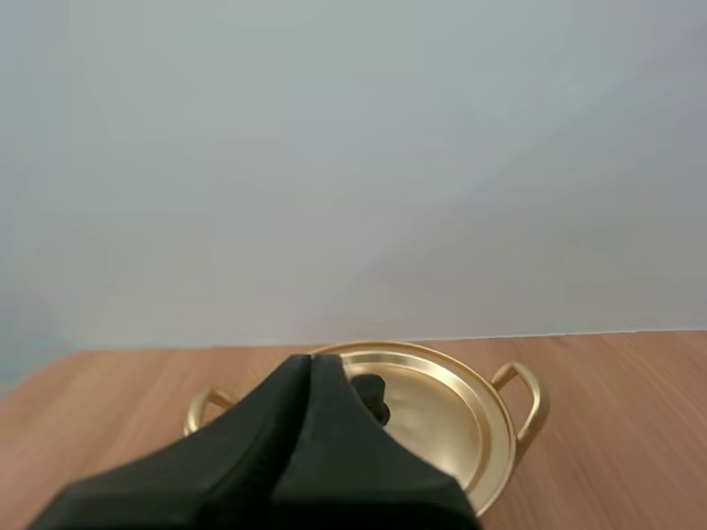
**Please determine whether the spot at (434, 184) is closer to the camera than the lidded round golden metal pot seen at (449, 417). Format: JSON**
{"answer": false}

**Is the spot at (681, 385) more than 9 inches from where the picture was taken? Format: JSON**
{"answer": true}

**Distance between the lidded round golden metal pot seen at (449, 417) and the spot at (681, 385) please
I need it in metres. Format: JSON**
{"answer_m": 0.256}

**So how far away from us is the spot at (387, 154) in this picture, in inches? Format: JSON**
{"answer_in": 15.0}

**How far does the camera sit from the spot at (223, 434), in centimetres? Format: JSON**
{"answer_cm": 7.3}

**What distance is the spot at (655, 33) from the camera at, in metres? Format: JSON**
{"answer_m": 0.340}

